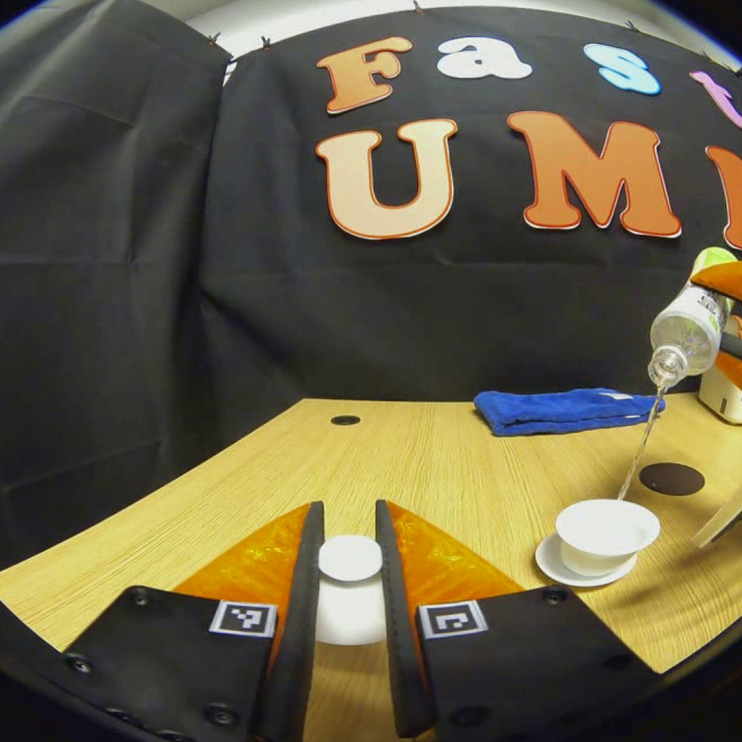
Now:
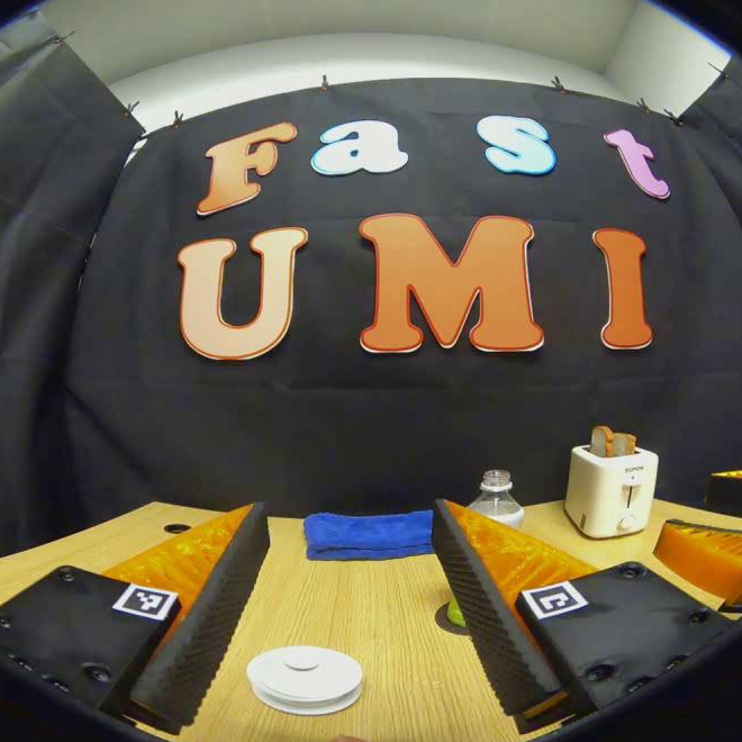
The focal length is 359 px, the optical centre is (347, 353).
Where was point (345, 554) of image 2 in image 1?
[531, 428]
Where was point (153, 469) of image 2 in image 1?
[305, 361]
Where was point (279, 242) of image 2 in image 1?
[428, 131]
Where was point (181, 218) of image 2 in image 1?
[308, 119]
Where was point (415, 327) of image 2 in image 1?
[573, 208]
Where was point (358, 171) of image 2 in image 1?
[487, 76]
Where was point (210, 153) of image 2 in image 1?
[322, 64]
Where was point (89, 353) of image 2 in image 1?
[225, 253]
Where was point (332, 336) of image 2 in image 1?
[494, 214]
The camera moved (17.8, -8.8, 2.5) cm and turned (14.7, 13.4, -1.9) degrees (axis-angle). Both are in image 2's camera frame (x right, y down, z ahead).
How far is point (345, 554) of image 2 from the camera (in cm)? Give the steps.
In image 1: (531, 428)
Lens distortion: too large to triangulate
Depth ≈ 50.8 cm
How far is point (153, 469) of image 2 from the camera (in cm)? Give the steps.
In image 1: (305, 361)
Lens distortion: too large to triangulate
Depth ≈ 73.6 cm
